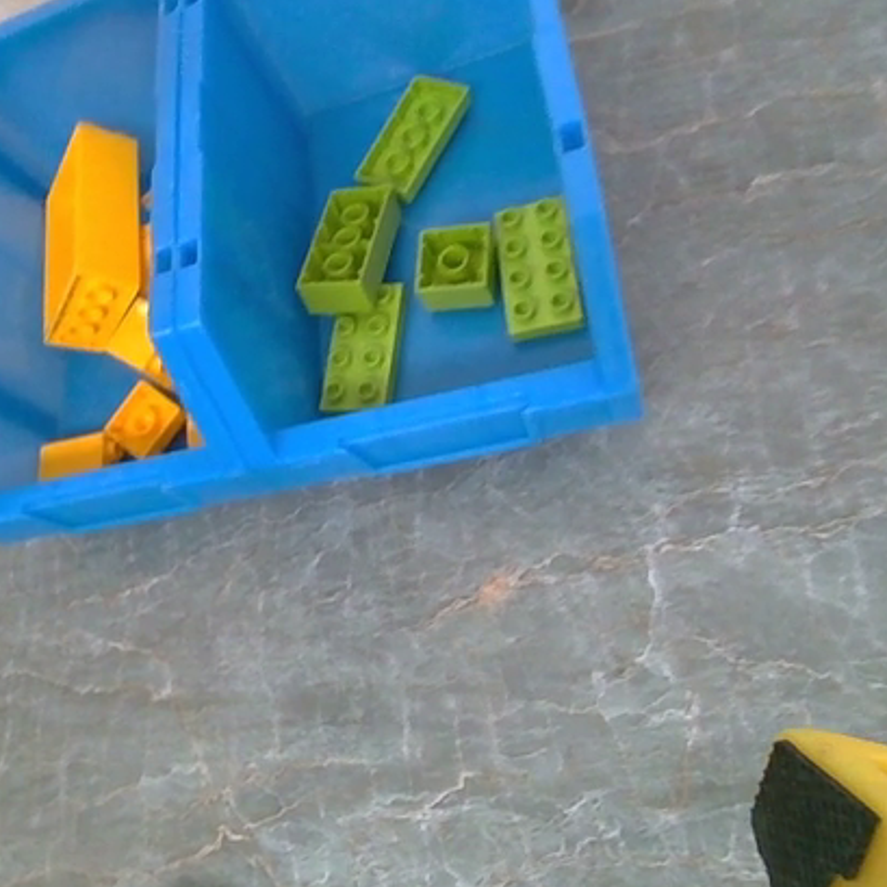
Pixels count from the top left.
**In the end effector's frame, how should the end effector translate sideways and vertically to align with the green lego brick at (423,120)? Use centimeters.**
right by 3.4 centimeters, up by 3.5 centimeters

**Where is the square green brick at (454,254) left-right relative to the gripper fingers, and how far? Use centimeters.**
right by 4.5 centimeters

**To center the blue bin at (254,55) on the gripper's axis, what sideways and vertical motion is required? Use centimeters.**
left by 4.8 centimeters, up by 6.5 centimeters

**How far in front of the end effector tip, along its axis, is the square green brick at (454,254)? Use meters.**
0.314 meters

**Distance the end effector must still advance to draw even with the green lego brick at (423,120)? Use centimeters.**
38.0 centimeters

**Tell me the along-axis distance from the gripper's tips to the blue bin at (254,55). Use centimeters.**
38.1 centimeters

